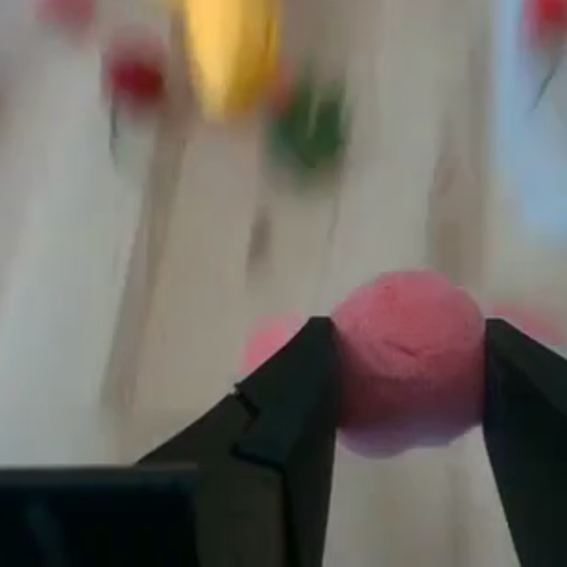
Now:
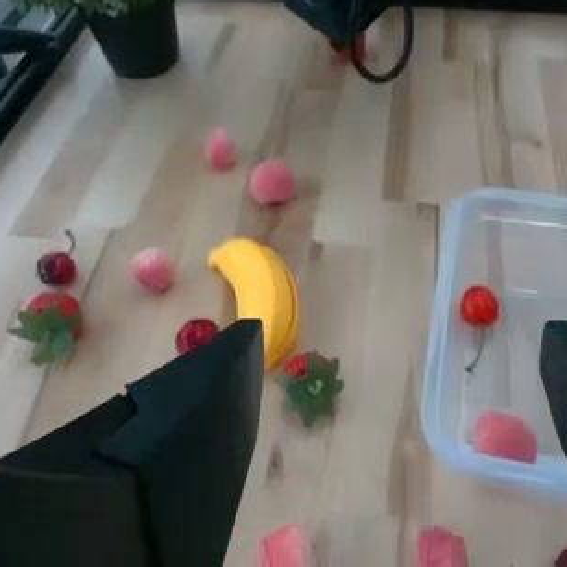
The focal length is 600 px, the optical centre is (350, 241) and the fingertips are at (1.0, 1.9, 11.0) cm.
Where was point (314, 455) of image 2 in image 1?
[317, 227]
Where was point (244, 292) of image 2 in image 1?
[199, 8]
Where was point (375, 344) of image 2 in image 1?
[396, 62]
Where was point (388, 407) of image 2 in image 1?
[419, 151]
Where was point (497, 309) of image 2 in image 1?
out of view
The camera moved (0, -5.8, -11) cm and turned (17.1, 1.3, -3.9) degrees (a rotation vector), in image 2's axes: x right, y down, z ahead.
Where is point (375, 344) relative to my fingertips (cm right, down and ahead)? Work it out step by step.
Match in image 1: (396, 62)
Lens distortion: small
Corrected for the turn = (396, 62) rotated by (-17.1, -1.3, 3.9) degrees = (386, 249)
Disparity in y = 249 − 344 = -95 px
Pixels from centre = 249 − 241 = 8 px
Depth = (focal length × move down − pixels from centre × move ahead) / disparity = (600 × (-5.8) − 8 × (-11)) / (-95) = (-3480 − (-88)) / (-95) = -3392 / (-95) = 35.7 cm
Right of the camera = (x − centre x) × depth / focal length = (375 − 350) × 35.7 / 600 = 1.5 cm
Down from the camera = (y − centre y) × depth / focal length = (344 − 241) × 35.7 / 600 = 6.1 cm
Offset = (right, down, depth) − fingertips = (1.5, 6.1, 35.7) − (1.0, 1.9, 11.0) = (0.5, 4.2, 24.7) cm
Between the fingers? no
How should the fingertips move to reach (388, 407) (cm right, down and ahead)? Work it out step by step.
Match in image 1: (419, 151)
Lens distortion: small
Corrected for the turn = (419, 151) rotated by (-17.1, -1.3, 3.9) degrees = (405, 336)
Disparity in y = 336 − 407 = -71 px
Pixels from centre = 336 − 241 = 95 px
Depth = (focal length × move down − pixels from centre × move ahead) / disparity = (600 × (-5.8) − 95 × (-11)) / (-71) = (-3480 − (-1045)) / (-71) = -2435 / (-71) = 34.3 cm
Right of the camera = (x − centre x) × depth / focal length = (388 − 350) × 34.3 / 600 = 2.2 cm
Down from the camera = (y − centre y) × depth / focal length = (407 − 241) × 34.3 / 600 = 9.5 cm
Offset = (right, down, depth) − fingertips = (2.2, 9.5, 34.3) − (1.0, 1.9, 11.0) = (1.2, 7.6, 23.3) cm
Between the fingers? no
